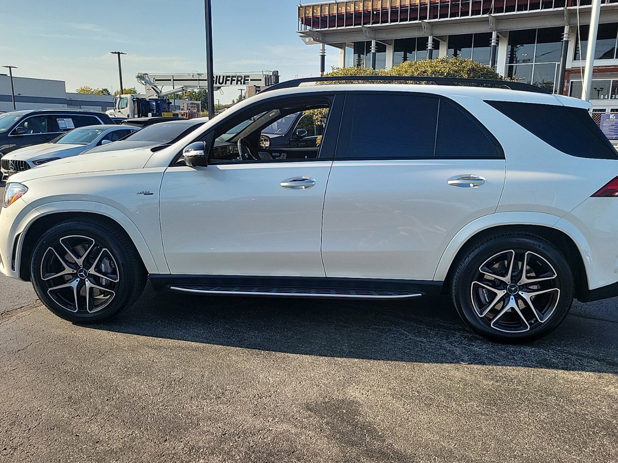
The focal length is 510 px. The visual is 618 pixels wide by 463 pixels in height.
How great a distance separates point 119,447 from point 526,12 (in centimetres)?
3272

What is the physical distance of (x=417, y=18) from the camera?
31.9 meters

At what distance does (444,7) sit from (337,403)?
32.9 meters

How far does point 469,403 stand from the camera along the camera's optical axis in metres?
3.01

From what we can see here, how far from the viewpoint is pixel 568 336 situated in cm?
399

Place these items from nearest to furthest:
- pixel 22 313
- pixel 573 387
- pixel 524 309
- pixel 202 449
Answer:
1. pixel 202 449
2. pixel 573 387
3. pixel 524 309
4. pixel 22 313

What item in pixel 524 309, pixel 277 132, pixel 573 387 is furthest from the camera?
pixel 277 132

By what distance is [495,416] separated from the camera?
9.44ft

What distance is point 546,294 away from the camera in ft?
12.2

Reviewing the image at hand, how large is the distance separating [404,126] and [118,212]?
231cm

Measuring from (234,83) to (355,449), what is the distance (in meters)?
25.3

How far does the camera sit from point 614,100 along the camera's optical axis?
29.2 meters

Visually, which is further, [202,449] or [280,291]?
[280,291]

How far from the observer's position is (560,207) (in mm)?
3577

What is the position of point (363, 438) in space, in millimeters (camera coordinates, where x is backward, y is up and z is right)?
(-2673, -1094, 286)

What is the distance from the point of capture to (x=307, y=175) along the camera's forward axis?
12.5 ft

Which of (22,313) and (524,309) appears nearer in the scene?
(524,309)

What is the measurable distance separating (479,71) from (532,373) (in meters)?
16.5

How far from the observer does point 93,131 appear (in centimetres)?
1233

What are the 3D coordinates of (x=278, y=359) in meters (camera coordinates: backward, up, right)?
(-3.57, -0.90, -0.21)

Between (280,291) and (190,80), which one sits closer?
(280,291)

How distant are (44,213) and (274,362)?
220 cm

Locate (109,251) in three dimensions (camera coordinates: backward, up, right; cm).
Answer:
(-403, -15, -157)
